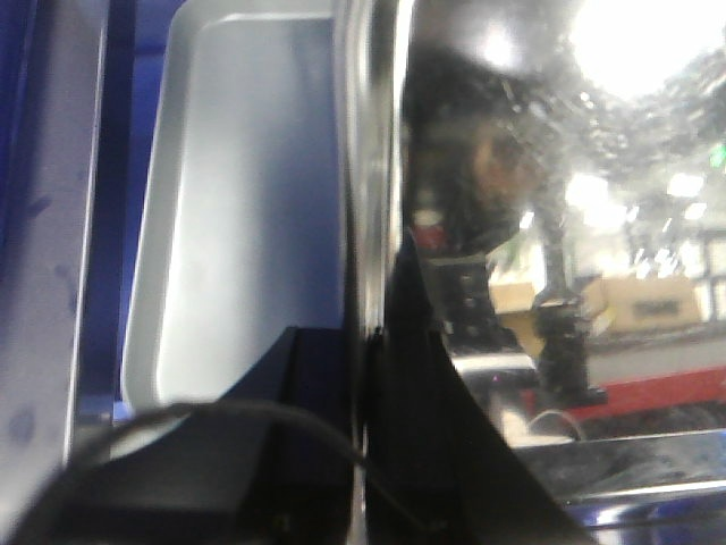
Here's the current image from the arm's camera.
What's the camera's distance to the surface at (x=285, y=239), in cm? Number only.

29.0

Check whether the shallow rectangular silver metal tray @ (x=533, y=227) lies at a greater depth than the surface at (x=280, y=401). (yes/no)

yes

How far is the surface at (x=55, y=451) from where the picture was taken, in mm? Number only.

219

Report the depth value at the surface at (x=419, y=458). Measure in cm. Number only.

7.0

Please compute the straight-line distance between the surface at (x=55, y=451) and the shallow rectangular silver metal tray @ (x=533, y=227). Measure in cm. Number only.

19.7

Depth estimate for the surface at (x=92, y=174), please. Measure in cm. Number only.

26.0

